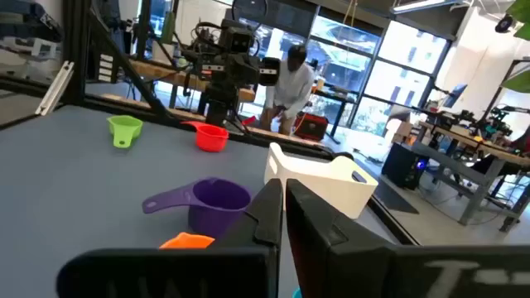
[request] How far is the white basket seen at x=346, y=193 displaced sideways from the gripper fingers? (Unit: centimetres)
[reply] 13.3 right
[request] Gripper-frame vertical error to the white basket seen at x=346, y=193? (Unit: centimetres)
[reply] 18.5 down
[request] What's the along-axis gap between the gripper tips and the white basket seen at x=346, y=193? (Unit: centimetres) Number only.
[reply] 31.9
